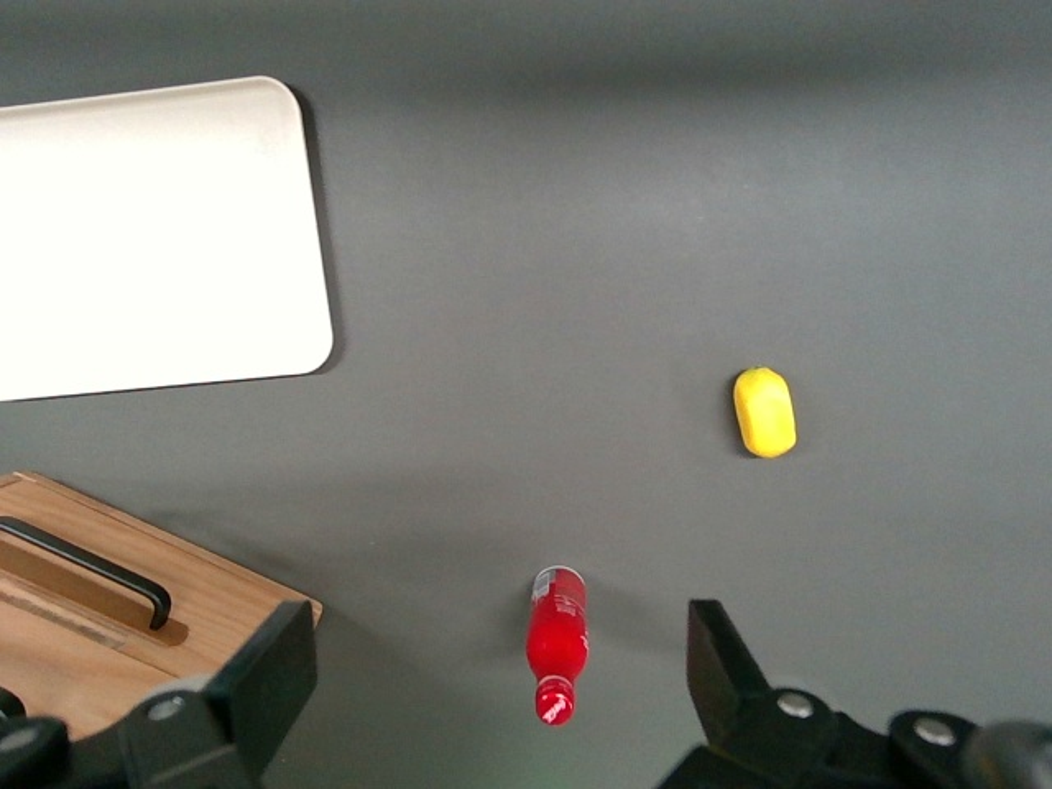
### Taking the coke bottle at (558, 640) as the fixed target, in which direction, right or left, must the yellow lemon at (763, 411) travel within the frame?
left

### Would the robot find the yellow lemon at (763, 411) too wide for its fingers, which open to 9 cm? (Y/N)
N

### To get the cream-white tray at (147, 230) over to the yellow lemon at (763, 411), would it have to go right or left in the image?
right

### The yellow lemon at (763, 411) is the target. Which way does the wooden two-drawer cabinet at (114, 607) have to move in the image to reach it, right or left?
right

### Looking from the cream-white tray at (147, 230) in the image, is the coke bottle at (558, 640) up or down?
down

